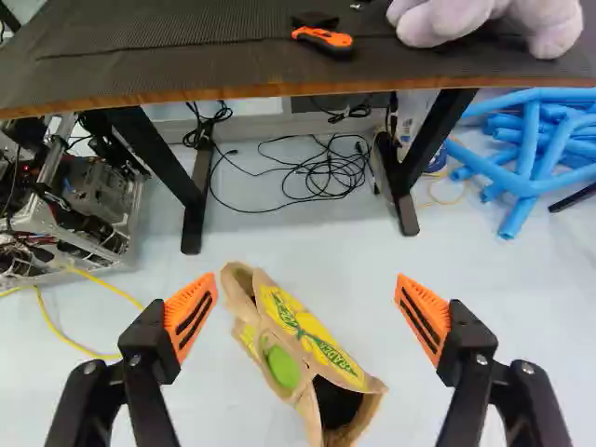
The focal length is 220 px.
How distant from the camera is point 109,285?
803 mm

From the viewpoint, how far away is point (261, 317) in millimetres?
517

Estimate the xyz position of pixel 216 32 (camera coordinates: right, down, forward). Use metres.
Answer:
(-0.153, -0.342, 0.375)

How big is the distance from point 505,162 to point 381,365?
1.08 m

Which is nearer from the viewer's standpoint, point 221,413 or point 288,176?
point 221,413

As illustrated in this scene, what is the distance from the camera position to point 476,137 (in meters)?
1.17

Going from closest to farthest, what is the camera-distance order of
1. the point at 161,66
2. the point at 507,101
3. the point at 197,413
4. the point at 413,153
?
the point at 161,66 → the point at 197,413 → the point at 413,153 → the point at 507,101

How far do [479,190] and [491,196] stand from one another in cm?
6.0

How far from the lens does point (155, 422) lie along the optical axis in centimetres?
8.1

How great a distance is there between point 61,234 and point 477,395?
31.77 inches

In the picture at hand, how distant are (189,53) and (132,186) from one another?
29.72 inches

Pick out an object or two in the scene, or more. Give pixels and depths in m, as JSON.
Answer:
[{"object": "floor", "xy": [494, 261], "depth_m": 0.871}, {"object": "bag", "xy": [320, 340], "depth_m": 0.566}]

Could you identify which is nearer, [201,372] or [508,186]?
[201,372]

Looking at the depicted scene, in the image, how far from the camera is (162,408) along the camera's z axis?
86mm

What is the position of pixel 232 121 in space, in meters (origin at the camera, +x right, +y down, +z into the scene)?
(-0.349, -0.524, 1.053)

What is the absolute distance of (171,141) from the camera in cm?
112.0

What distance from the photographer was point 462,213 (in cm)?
96.6

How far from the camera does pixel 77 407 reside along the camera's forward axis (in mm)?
84
